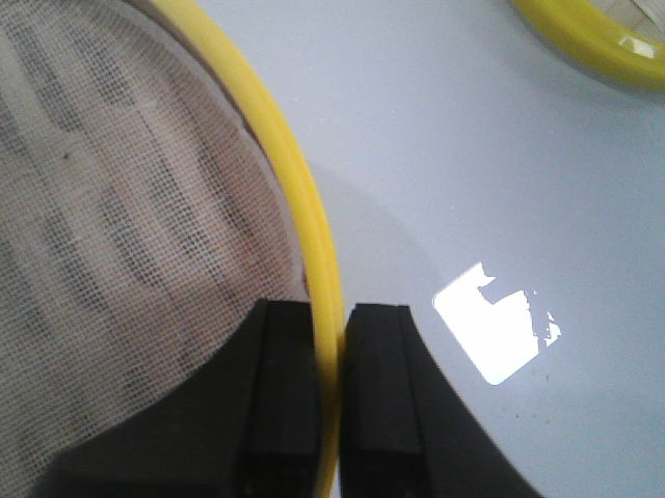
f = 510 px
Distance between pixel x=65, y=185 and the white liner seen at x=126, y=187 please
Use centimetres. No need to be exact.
2 cm

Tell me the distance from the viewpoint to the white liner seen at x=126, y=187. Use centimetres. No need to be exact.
15 cm

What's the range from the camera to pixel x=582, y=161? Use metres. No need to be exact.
0.26 m

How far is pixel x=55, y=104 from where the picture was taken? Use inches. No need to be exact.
6 in

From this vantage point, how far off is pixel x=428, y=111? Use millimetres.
253 mm

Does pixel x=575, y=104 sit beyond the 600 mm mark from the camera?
nope

